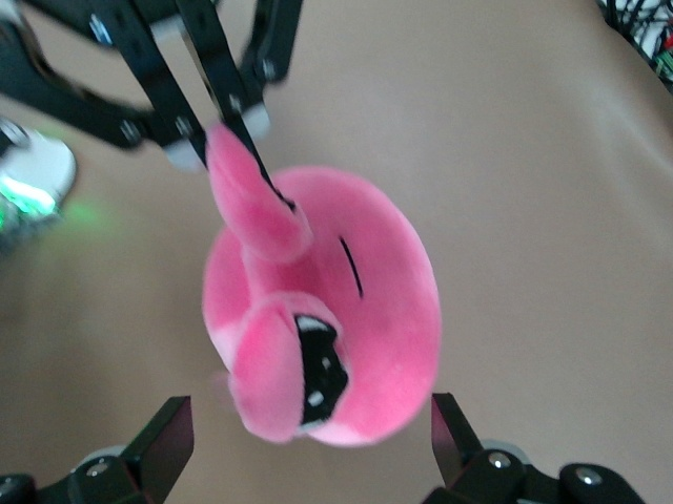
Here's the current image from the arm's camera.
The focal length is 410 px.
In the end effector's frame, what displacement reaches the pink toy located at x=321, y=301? Right 0.3 centimeters, up 3.2 centimeters, forward 3.7 centimeters.
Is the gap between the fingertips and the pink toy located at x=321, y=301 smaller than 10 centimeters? Yep.
